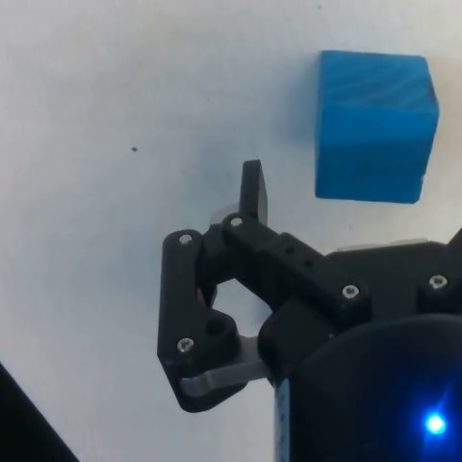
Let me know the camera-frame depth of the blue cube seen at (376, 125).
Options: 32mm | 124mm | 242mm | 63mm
242mm
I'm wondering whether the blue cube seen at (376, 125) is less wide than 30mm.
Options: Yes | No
No
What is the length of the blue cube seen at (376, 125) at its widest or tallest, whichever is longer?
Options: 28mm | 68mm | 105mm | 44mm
68mm
